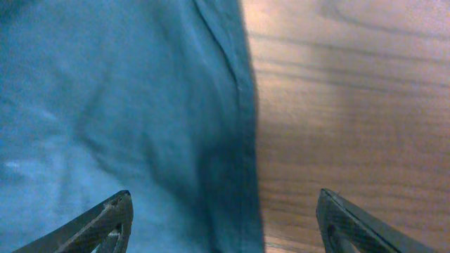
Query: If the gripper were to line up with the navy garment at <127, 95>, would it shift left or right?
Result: left
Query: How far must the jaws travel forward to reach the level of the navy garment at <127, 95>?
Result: about 9.9 centimetres
